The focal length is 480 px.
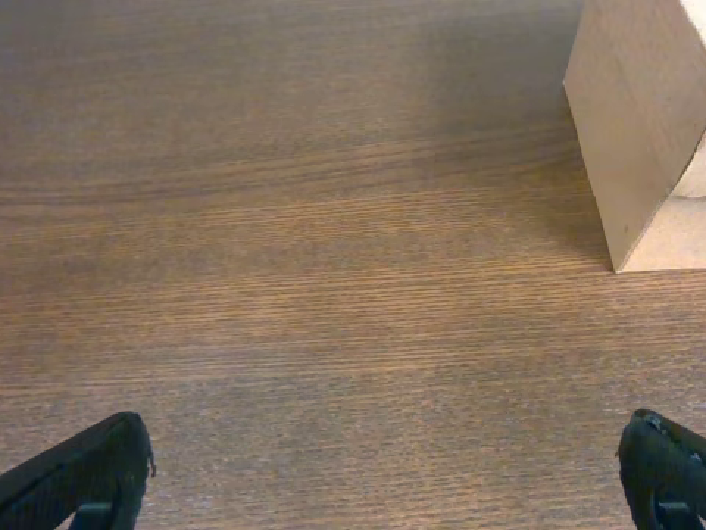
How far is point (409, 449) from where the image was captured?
181 millimetres

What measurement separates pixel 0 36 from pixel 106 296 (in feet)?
0.920

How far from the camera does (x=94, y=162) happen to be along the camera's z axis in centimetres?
29.3

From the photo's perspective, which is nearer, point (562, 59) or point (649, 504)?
point (649, 504)

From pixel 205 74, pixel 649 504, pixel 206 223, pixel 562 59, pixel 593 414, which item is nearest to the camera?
pixel 649 504

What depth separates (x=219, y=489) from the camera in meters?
0.185

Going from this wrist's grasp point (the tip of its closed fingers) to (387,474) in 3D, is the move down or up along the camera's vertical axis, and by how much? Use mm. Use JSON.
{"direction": "down", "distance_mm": 45}

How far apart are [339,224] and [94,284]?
124 millimetres

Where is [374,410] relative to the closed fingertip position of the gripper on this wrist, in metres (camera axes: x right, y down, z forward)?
(0.002, 0.024, 0.096)

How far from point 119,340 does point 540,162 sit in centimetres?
22.4

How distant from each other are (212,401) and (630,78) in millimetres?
216

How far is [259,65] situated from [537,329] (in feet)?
0.807

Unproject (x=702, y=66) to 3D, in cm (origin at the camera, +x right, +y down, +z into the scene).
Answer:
(10.3, -5.9, 13.2)

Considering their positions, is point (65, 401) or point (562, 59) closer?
point (65, 401)

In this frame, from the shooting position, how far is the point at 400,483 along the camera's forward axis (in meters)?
0.176

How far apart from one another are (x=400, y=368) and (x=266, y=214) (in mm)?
109

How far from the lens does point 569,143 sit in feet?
0.819

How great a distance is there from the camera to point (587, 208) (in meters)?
0.226

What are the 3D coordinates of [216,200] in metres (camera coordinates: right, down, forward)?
(-0.072, -0.034, 0.263)

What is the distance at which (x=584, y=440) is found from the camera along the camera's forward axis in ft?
0.566

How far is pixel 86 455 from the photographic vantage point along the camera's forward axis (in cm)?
7.9

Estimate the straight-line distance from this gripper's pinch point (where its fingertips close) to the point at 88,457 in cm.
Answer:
5.1

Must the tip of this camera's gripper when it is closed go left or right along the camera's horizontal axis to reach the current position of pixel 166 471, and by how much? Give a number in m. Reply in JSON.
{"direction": "left", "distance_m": 0.079}

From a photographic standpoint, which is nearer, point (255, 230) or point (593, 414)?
point (593, 414)

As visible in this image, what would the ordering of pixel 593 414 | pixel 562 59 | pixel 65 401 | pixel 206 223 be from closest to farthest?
pixel 593 414 < pixel 65 401 < pixel 206 223 < pixel 562 59

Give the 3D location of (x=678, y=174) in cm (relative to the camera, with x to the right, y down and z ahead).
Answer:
(10.6, -2.9, 14.7)

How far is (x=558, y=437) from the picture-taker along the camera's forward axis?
0.175 metres
